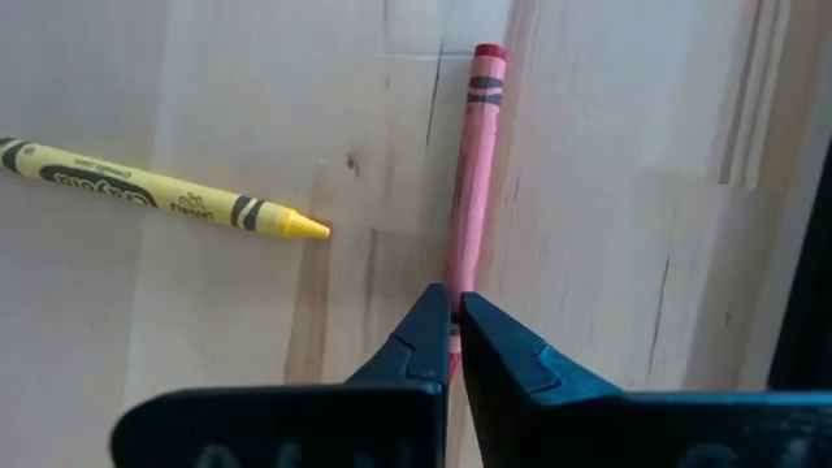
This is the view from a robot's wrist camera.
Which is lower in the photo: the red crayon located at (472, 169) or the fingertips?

the fingertips

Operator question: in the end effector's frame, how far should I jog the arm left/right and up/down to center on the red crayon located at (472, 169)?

0.2 cm to the right, 3.3 cm up

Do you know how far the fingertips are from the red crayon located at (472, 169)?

3.5 cm

